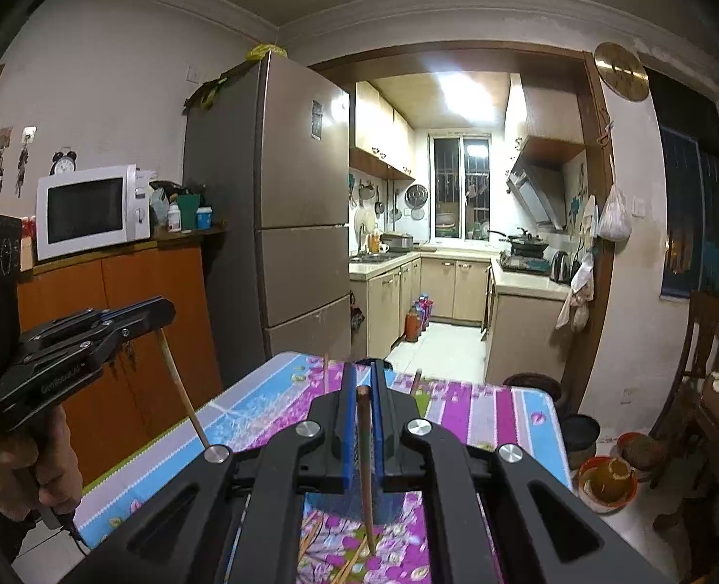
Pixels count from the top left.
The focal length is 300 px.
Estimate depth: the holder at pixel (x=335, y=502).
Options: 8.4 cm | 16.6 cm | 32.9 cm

32.9 cm

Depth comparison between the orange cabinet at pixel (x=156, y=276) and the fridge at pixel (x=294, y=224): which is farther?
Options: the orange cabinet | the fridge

the fridge

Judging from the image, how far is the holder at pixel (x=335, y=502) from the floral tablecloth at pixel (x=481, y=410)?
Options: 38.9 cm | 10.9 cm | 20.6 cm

38.9 cm

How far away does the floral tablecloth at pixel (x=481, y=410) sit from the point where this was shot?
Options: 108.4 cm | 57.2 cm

57.2 cm

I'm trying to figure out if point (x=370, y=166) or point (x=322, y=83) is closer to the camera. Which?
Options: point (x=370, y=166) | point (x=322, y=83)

point (x=322, y=83)

